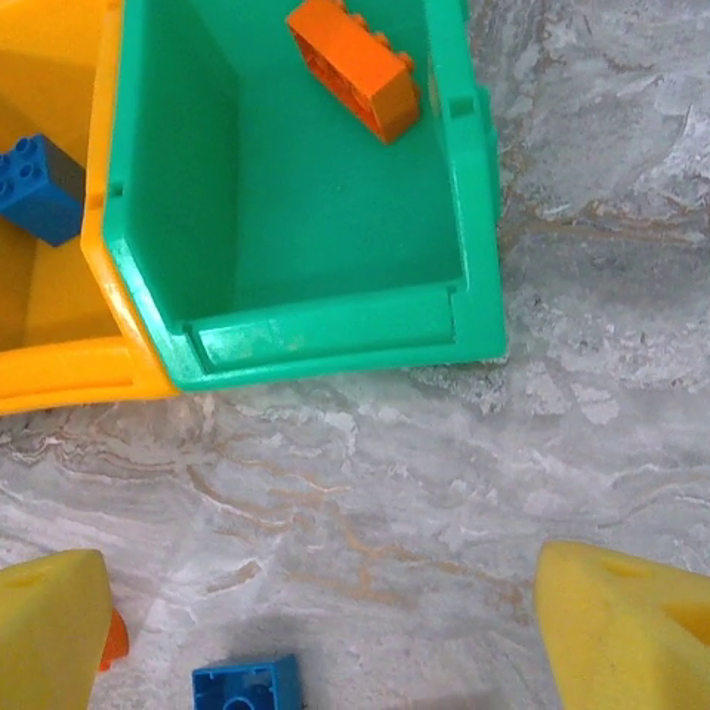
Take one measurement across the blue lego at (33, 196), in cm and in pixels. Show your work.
Physical span: about 4.2 cm
Edge pixels: (12, 223), (67, 155)
Span in pixels = sqrt((67 - 12)^2 + (223 - 155)^2) = 87 px
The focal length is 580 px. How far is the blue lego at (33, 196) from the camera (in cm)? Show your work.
Distance = focal length * physical span / span in pixels = 580 * 4.2 / 87 = 28.0 cm
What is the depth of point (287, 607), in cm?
21.5
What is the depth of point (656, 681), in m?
0.063
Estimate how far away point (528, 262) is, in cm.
21.9
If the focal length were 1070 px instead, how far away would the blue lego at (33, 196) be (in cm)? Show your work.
Distance = focal length * physical span / span in pixels = 1070 * 4.2 / 87 = 51.7 cm
